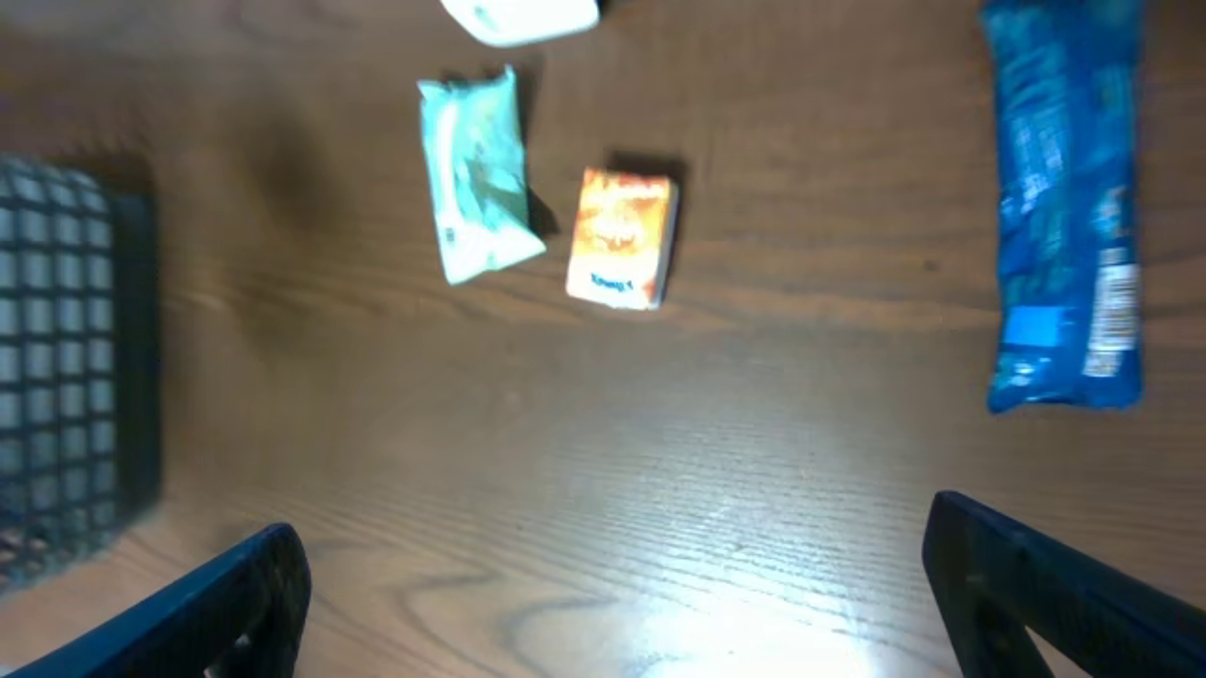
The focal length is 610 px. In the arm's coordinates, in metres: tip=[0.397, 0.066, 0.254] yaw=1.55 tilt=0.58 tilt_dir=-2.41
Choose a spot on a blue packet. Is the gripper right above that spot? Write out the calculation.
Blue packet: at (1065, 44)
Going straight down, the gripper lands at: (795, 393)
Gap right in the picture ≈ 0.112 m
Gap up in the picture ≈ 0.157 m
Picture right, in the arm's axes = (cos(yaw), sin(yaw)) = (cos(1.55), sin(1.55)) = (0.021, 1.000)
Picture up, in the arm's axes = (-sin(yaw), cos(yaw)) = (-1.000, 0.021)
Move = gap right × picture right + gap up × picture up = 0.112 × (0.021, 1.000) + 0.157 × (-1.000, 0.021) = (-0.155, 0.115) m
Goal = tip + move = (0.397, 0.066) + (-0.155, 0.115) = (0.242, 0.181) m
Length of the move = √((-0.155)² + 0.115²) = 0.193 m
Lined up (within 0.02 m)? 0.193 ≥ 0.02, so no
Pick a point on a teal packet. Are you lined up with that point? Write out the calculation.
Teal packet: at (487, 238)
Going straight down, the gripper lands at: (795, 393)
Gap right in the picture ≈ -0.183 m
Gap up in the picture ≈ 0.092 m
Picture right, in the arm's axes = (cos(yaw), sin(yaw)) = (cos(1.55), sin(1.55)) = (0.021, 1.000)
Picture up, in the arm's axes = (-sin(yaw), cos(yaw)) = (-1.000, 0.021)
Move = gap right × picture right + gap up × picture up = -0.183 × (0.021, 1.000) + 0.092 × (-1.000, 0.021) = (-0.096, -0.181) m
Goal = tip + move = (0.397, 0.066) + (-0.096, -0.181) = (0.301, -0.115) m
Length of the move = √((-0.096)² + (-0.181)²) = 0.205 m
Lined up (within 0.02 m)? 0.205 ≥ 0.02, so no
